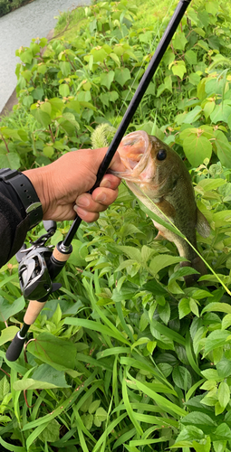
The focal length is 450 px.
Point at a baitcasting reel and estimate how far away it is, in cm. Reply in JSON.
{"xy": [36, 267], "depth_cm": 53.5}
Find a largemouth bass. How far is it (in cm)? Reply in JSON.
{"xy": [164, 193], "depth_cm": 55.9}
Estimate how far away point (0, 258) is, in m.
0.52
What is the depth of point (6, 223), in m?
0.51
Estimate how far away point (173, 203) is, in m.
0.56
